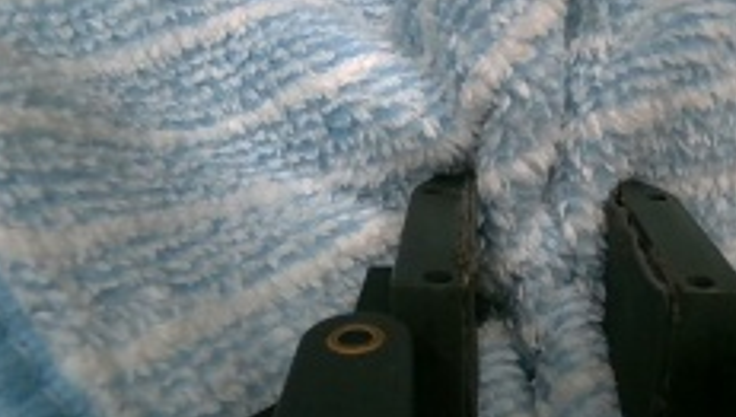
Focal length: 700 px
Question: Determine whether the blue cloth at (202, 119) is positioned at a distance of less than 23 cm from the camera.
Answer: yes

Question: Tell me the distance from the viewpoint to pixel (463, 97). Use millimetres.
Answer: 106

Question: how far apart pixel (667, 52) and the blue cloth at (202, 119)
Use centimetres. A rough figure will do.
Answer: 8

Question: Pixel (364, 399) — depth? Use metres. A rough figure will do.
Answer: 0.06

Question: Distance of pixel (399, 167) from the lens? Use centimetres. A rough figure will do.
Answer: 11

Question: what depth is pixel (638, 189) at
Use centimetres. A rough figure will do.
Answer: 10

